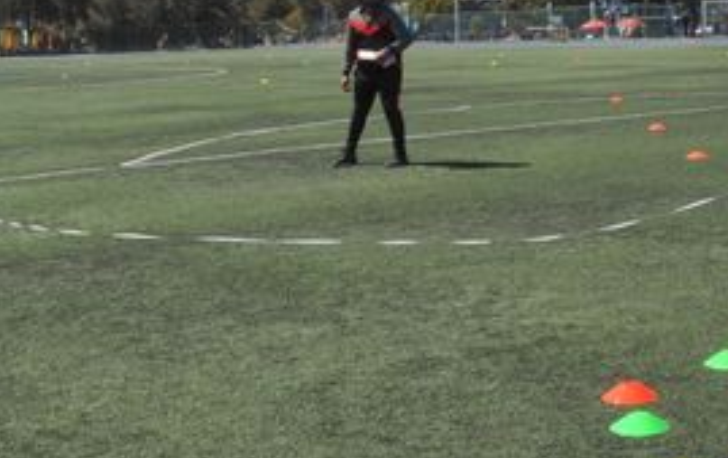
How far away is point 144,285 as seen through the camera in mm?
8864

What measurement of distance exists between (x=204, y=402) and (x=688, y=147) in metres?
10.7

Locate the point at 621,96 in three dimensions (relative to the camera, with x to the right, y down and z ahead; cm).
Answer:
(489, -252, 2573)

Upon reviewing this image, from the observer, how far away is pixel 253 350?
708 cm

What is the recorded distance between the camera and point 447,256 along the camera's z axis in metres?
9.43

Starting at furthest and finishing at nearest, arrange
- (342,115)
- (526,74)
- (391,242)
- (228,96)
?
(526,74)
(228,96)
(342,115)
(391,242)

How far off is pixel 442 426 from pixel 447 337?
5.00 feet

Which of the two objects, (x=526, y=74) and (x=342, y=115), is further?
(x=526, y=74)

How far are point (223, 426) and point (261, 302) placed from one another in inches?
97.7

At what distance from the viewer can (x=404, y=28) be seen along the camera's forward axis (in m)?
14.9

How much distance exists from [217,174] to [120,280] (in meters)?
5.98

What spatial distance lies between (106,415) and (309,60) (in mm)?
51604

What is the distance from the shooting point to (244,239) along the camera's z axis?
10548 mm

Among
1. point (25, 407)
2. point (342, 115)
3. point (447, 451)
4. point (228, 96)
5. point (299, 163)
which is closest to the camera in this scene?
point (447, 451)

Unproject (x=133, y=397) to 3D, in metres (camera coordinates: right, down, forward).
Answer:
(-1.02, 0.75, 6.32)

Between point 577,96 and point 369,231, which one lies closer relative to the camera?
point 369,231

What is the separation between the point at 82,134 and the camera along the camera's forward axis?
2125 cm

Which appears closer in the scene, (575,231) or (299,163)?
(575,231)

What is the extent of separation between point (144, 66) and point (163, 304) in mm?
51323

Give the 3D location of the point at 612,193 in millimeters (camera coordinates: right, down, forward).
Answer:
(2236, -314, 12185)

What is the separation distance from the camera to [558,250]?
31.1 ft

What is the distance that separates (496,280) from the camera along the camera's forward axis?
8.50 m

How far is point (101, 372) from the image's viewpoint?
6.78 meters
